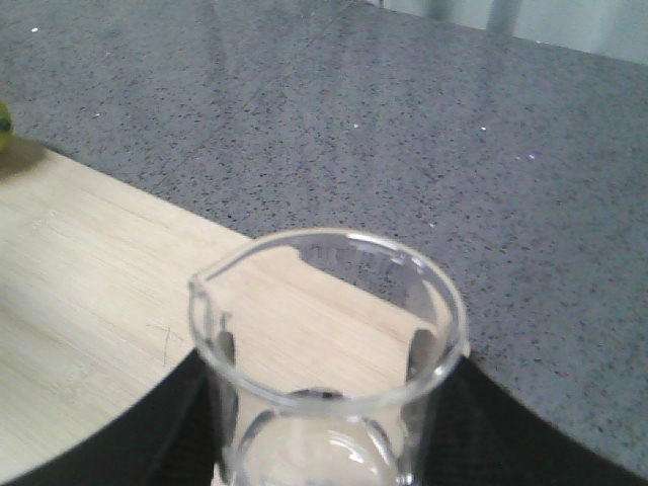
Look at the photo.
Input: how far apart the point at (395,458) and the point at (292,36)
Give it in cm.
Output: roughly 44.3cm
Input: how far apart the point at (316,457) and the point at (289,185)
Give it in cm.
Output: roughly 25.4cm
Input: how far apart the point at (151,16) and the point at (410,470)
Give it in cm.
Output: roughly 50.6cm
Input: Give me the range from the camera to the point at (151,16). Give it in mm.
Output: roughly 497mm
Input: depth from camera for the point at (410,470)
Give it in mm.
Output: roughly 115mm
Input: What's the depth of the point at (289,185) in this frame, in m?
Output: roughly 0.334m
